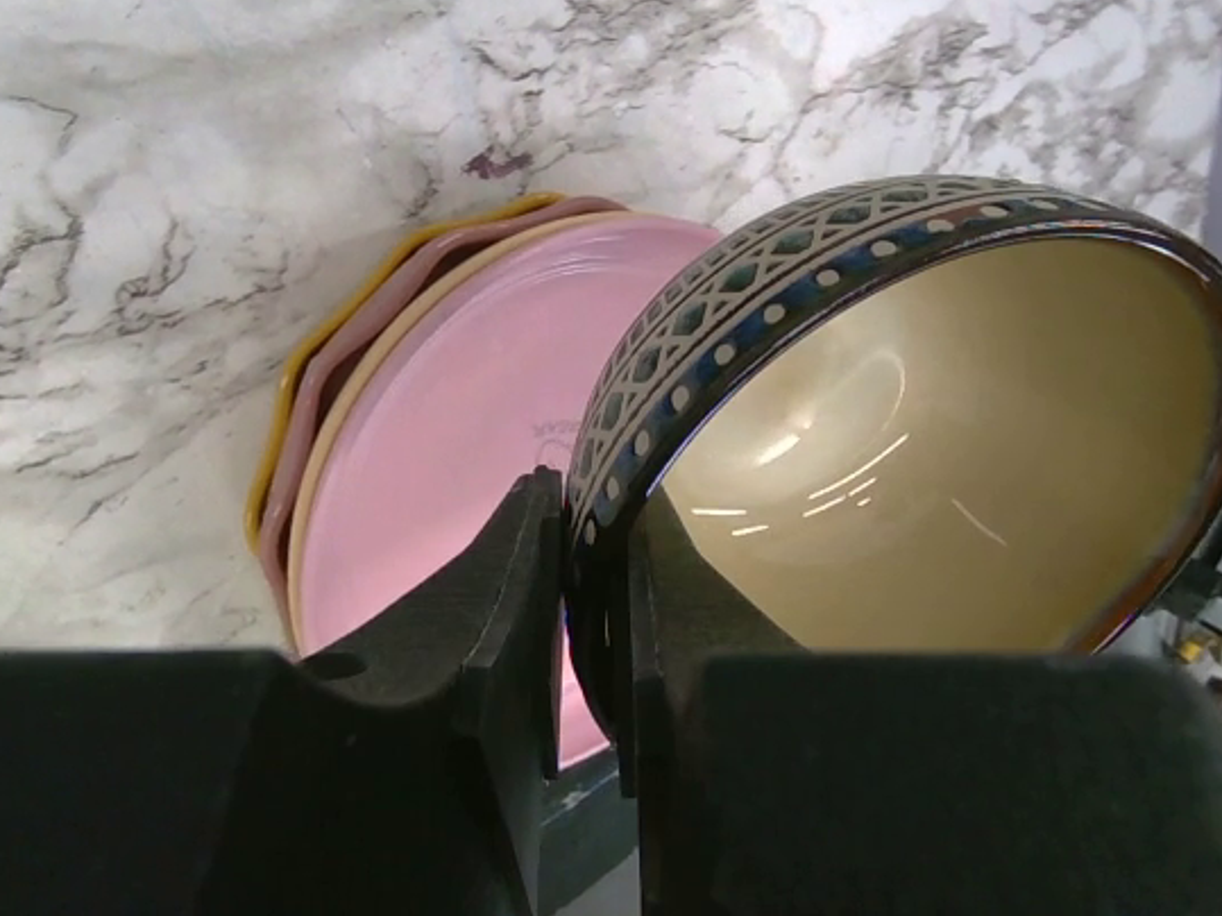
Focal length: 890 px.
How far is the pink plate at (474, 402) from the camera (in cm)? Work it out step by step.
Real span ~ 14.4 cm
Edge pixels: (302, 571), (678, 223)
Apparent span = sqrt((678 - 302)**2 + (571 - 223)**2) = 512 px
Depth = focal length * real span / apparent span = 890 * 14.4 / 512 = 25.0 cm
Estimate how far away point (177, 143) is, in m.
0.244
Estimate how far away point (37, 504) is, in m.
0.248
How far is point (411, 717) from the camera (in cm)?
4.3
